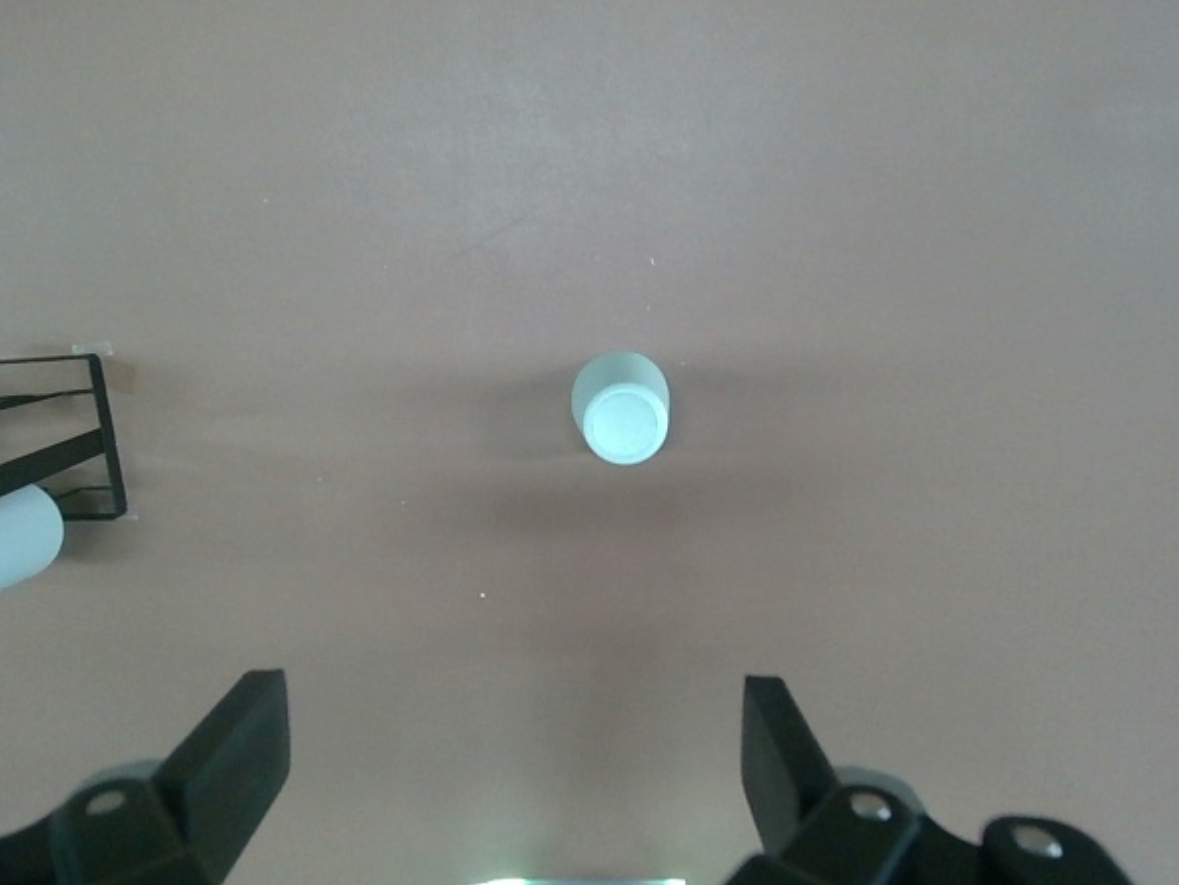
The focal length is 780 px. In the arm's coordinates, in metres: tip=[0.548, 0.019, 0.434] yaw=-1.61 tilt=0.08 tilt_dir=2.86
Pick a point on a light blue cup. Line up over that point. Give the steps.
Light blue cup: at (620, 400)
Going straight down, the gripper lands at: (564, 382)
Offset right in the image ≈ 0.038 m
Offset up in the image ≈ 0.002 m
Image right, in the arm's axes = (cos(yaw), sin(yaw)) = (cos(-1.61), sin(-1.61)) = (-0.039, -0.999)
Image up, in the arm's axes = (-sin(yaw), cos(yaw)) = (0.999, -0.039)
Move = offset right × image right + offset up × image up = 0.038 × (-0.039, -0.999) + 0.002 × (0.999, -0.039) = (0.001, -0.038) m
New position = tip + move = (0.548, 0.019) + (0.001, -0.038) = (0.549, -0.019) m
Length of the move = √(0.001² + (-0.038)²) = 0.038 m
Lined up before moving (within 0.02 m)? 0.038 ≥ 0.02, so no
